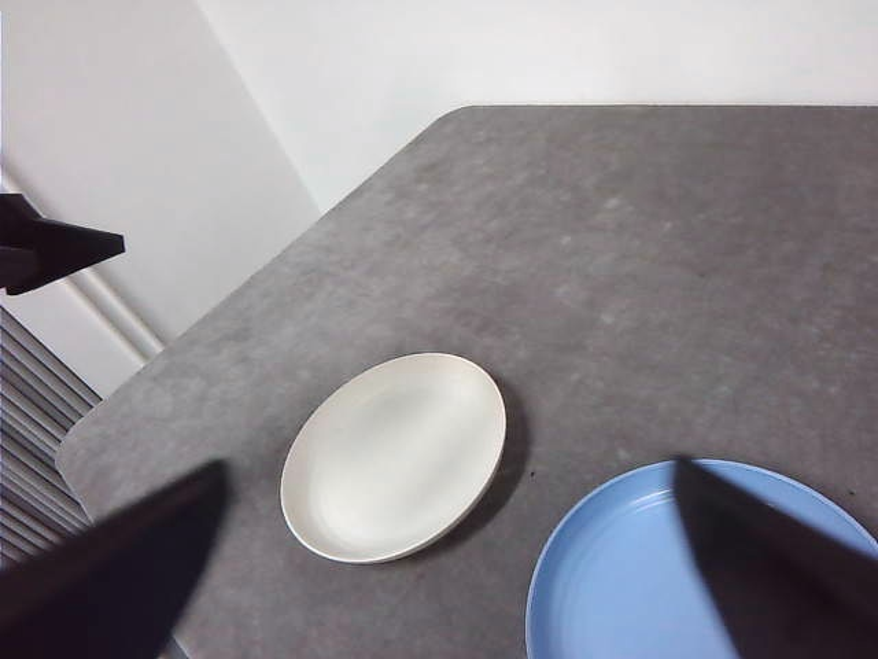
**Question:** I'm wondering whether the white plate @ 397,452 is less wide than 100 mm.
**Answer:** nope

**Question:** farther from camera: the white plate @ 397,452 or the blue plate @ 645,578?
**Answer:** the white plate

